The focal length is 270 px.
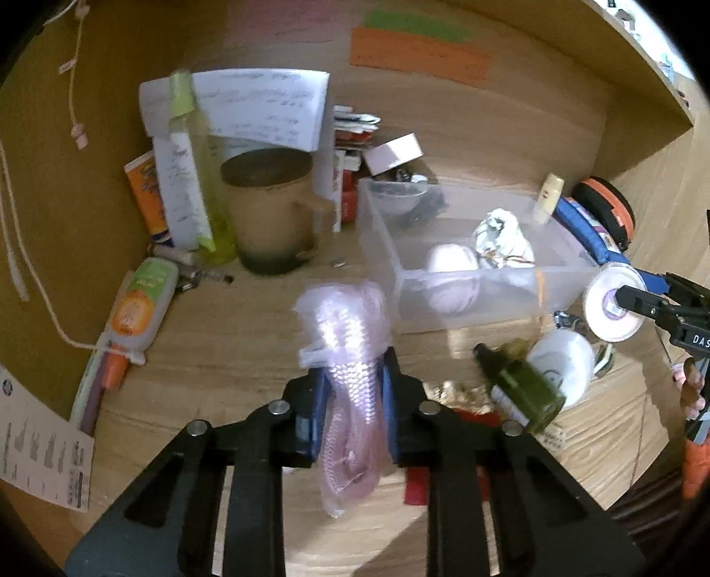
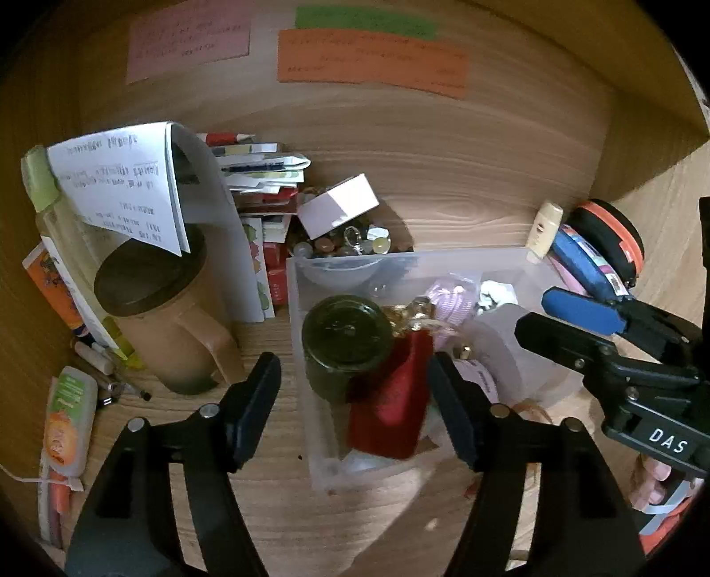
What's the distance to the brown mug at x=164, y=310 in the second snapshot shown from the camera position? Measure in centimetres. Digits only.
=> 12.6
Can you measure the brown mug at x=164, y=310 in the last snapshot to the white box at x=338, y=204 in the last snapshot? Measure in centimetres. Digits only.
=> 16.8
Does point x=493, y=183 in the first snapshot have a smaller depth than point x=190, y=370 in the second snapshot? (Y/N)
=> N.
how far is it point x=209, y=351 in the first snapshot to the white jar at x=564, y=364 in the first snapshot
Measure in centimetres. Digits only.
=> 28.7
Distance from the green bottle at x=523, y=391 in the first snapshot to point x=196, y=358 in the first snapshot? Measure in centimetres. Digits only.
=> 25.6
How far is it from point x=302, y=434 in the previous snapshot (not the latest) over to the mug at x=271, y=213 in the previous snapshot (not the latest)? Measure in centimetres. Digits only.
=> 19.3
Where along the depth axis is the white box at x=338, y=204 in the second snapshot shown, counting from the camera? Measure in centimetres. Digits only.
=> 23.6
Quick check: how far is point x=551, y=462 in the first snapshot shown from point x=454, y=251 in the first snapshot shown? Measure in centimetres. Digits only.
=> 18.7
